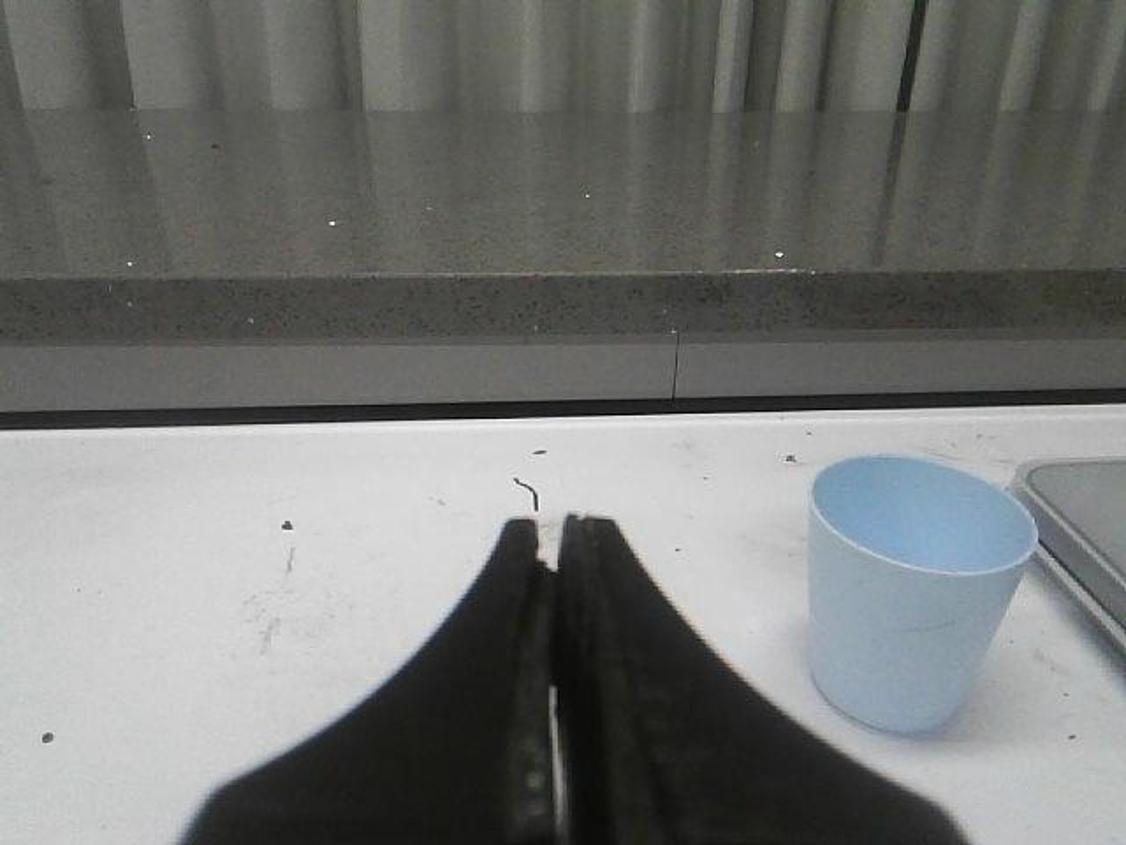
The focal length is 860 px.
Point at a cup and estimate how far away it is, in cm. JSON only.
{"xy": [915, 590], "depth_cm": 28.3}
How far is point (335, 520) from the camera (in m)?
0.447
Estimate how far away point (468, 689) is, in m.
0.076
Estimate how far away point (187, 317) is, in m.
0.513
